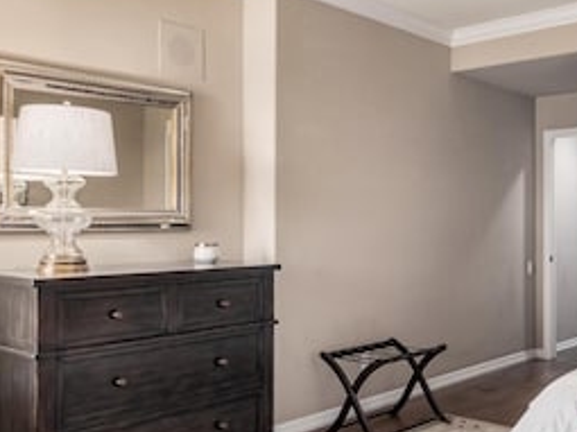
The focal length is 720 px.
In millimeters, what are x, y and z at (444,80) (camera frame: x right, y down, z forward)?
(1186, -1023, 5287)

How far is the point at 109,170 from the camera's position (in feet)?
10.2

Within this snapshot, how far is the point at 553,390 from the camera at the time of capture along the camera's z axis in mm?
2578

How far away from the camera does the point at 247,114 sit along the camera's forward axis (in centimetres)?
426

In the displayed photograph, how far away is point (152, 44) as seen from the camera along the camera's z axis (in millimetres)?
3840

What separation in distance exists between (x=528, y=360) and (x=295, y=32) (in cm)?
367

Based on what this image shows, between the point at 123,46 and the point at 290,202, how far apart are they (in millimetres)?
1255

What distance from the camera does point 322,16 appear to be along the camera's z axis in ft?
14.4

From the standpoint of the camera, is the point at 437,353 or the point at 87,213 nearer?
the point at 87,213

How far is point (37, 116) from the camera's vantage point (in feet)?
9.78

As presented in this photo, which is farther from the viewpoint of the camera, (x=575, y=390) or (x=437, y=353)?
(x=437, y=353)

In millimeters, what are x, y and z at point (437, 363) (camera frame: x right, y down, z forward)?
(1119, 1090, 5246)

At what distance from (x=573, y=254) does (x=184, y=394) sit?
15.7ft

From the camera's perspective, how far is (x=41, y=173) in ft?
10.5

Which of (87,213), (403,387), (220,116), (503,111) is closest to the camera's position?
(87,213)

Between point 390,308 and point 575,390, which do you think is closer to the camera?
point 575,390

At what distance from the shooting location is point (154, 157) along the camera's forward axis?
12.7 feet

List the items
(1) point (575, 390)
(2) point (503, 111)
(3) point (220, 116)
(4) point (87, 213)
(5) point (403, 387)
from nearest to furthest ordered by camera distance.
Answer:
(1) point (575, 390) → (4) point (87, 213) → (3) point (220, 116) → (5) point (403, 387) → (2) point (503, 111)

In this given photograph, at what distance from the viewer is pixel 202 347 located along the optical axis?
3.41 m

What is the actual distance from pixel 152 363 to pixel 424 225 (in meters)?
2.52

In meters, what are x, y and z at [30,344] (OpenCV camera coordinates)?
(-0.99, 0.50, 2.90)

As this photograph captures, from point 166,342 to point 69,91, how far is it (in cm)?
127

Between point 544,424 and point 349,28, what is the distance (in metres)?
2.87
